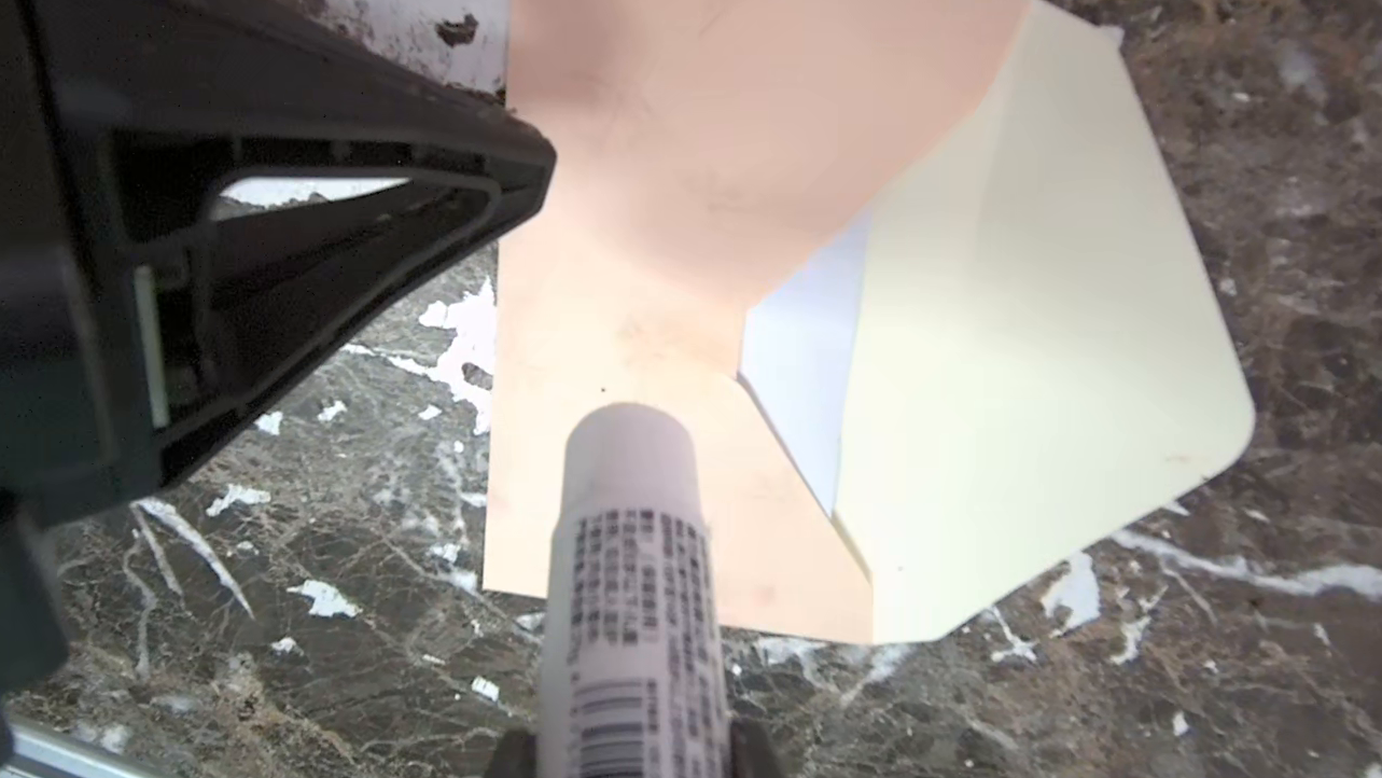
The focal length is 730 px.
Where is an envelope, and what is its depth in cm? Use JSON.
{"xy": [671, 146], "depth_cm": 16.8}
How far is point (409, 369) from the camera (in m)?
0.191
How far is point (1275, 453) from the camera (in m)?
0.182
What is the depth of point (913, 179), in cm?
16.6
